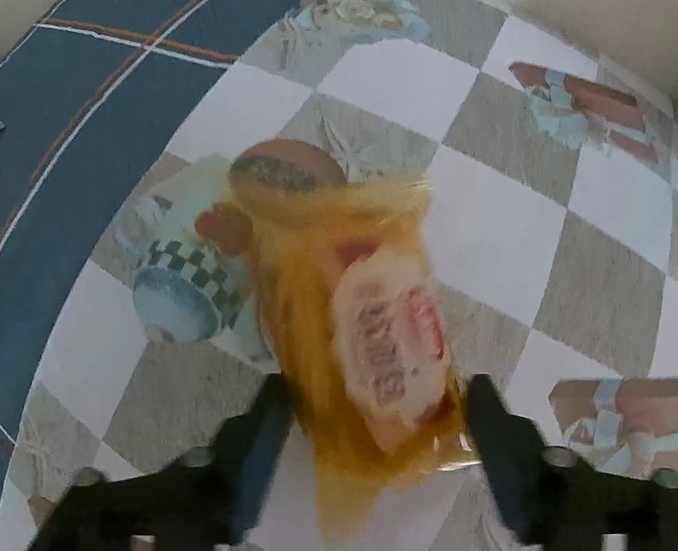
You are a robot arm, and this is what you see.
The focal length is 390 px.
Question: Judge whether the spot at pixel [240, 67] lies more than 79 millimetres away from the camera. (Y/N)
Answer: Y

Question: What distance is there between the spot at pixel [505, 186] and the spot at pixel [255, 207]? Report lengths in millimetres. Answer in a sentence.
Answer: The distance of the spot at pixel [505, 186] from the spot at pixel [255, 207] is about 109 millimetres.

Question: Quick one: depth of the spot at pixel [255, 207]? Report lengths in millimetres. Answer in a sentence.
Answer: The photo places the spot at pixel [255, 207] at a depth of 158 millimetres.

